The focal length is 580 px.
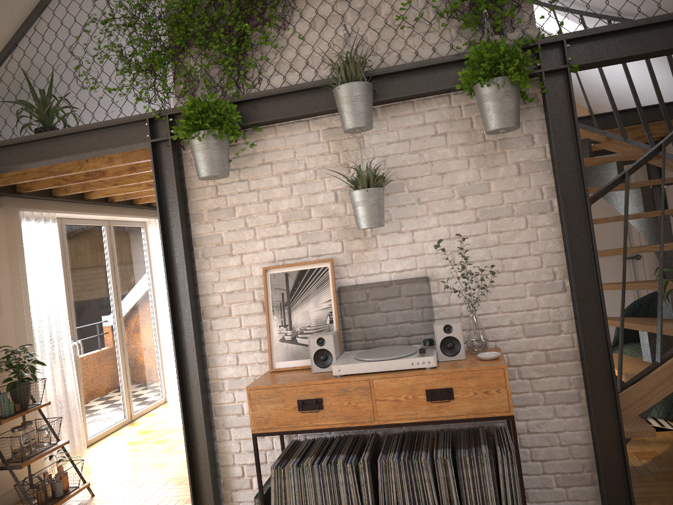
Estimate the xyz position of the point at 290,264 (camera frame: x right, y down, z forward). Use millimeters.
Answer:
(-257, 208, 3276)

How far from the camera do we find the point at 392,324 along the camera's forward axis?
3.19m

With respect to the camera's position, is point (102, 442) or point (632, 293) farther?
point (632, 293)

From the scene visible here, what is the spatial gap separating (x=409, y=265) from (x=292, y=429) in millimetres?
1051

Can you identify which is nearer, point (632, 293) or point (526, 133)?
point (526, 133)

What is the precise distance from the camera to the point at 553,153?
299 centimetres

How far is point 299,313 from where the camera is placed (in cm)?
323

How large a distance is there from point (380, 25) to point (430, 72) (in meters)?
0.41

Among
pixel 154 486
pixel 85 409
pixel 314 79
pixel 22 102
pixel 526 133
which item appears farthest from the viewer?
pixel 85 409

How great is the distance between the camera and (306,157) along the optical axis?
333 centimetres

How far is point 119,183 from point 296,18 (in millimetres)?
2475

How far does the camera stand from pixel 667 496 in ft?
10.5

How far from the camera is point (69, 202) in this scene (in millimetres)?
5413

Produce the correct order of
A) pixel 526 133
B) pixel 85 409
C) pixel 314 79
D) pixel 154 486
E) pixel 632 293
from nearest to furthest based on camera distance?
pixel 526 133, pixel 314 79, pixel 154 486, pixel 85 409, pixel 632 293

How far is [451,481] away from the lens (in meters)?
2.71

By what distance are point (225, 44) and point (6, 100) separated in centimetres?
180

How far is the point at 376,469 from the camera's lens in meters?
2.95

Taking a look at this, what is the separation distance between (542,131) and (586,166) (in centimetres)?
176

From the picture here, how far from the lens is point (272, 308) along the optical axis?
327 centimetres

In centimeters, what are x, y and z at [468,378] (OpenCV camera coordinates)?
(61, 69, 268)

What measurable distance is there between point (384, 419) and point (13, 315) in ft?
11.2

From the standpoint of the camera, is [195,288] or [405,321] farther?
[195,288]

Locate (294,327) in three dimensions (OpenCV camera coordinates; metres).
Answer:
(-0.23, 0.55, 3.23)
